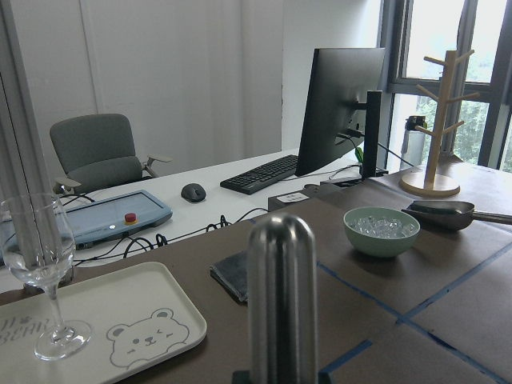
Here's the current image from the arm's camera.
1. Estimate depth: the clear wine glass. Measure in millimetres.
417 millimetres
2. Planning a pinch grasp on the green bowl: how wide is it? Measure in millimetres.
119 millimetres
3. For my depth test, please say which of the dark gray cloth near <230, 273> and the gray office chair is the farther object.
The gray office chair
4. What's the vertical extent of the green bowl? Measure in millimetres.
48 millimetres
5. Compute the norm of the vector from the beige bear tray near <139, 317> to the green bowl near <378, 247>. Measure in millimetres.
399 millimetres
